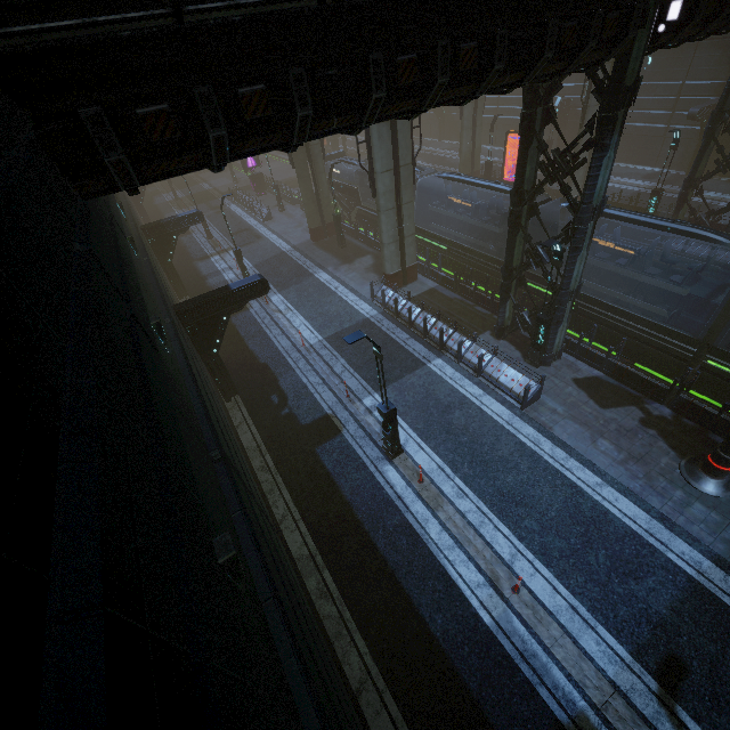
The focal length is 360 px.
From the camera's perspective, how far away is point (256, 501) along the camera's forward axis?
27.0ft

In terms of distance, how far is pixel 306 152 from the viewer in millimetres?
25344

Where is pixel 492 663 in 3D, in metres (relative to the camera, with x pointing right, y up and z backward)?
(3.01, -7.07, -8.65)

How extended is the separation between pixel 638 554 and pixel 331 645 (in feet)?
28.0

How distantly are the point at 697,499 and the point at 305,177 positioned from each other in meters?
27.1

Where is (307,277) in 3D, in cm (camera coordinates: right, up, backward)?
(-391, 592, -2478)

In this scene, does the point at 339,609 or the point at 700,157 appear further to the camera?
the point at 700,157

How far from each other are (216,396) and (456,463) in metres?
8.64

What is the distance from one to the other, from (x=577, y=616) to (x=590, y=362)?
31.9 ft

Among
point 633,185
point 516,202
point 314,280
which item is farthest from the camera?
point 633,185

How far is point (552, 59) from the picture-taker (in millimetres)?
8000

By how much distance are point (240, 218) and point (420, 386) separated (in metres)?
29.7

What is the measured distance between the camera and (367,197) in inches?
1138

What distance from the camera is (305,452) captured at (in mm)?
13953

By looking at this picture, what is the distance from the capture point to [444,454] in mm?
13062

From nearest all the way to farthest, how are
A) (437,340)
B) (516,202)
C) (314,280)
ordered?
(516,202) < (437,340) < (314,280)

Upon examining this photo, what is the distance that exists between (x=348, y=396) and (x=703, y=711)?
12708 mm

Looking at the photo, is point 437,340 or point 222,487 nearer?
point 222,487

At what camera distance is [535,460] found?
40.7 feet

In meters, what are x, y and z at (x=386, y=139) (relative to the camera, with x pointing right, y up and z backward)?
(0.97, 10.41, -16.86)

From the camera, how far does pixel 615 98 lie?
942cm

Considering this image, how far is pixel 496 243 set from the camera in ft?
69.1
